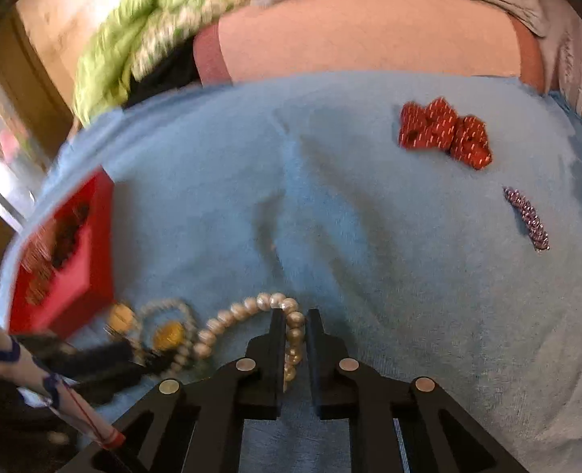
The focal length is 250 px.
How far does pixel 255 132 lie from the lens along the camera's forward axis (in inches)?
10.86

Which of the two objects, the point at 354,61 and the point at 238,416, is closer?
the point at 238,416

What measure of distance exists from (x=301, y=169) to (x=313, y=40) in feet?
1.135

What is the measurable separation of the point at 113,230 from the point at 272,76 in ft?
1.336

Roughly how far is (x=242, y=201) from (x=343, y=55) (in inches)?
14.87

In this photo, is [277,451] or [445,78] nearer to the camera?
[277,451]

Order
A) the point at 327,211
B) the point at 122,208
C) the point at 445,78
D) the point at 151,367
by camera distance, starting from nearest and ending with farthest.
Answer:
the point at 151,367 < the point at 327,211 < the point at 122,208 < the point at 445,78

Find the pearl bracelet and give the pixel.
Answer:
(252, 308)

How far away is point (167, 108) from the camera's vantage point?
0.432m

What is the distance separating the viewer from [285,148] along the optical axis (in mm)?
240

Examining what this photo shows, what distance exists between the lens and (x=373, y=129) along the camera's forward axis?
232mm

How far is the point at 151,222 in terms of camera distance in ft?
0.747

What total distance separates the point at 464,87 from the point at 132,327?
52.9 centimetres

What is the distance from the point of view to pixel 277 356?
8.4cm

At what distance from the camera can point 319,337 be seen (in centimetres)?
9.5

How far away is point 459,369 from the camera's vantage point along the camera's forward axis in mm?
98

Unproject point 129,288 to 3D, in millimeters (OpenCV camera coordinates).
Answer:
(-145, 45, 185)

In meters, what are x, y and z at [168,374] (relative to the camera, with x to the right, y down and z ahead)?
(-0.082, 0.090, 0.130)
